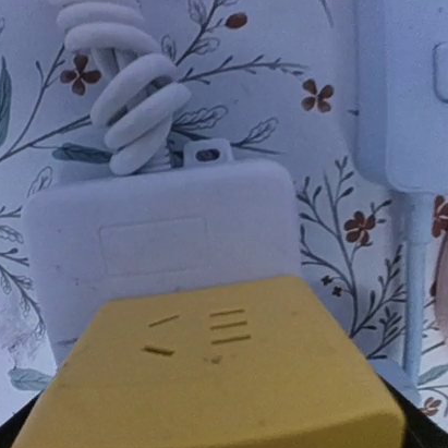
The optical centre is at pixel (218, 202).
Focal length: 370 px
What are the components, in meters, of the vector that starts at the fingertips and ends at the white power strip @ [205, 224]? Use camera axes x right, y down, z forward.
-0.004, -0.046, 0.001
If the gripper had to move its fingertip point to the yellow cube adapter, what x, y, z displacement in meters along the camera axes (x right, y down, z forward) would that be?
0.002, -0.023, -0.036
